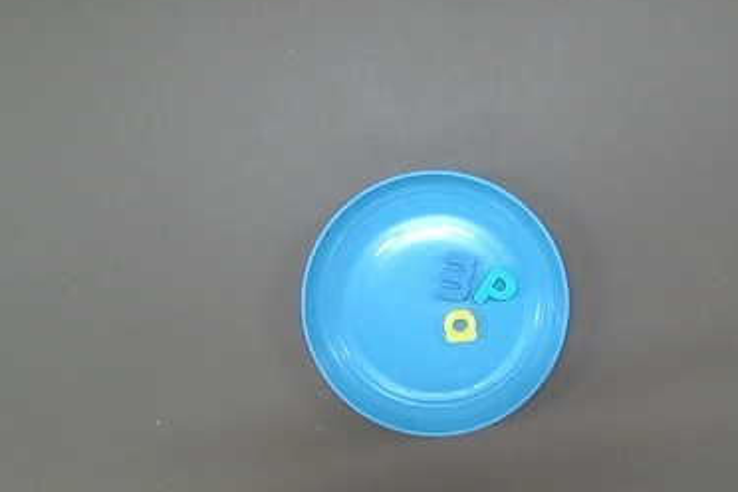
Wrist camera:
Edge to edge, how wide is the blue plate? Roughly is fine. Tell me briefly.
The blue plate has a width of 8 inches.
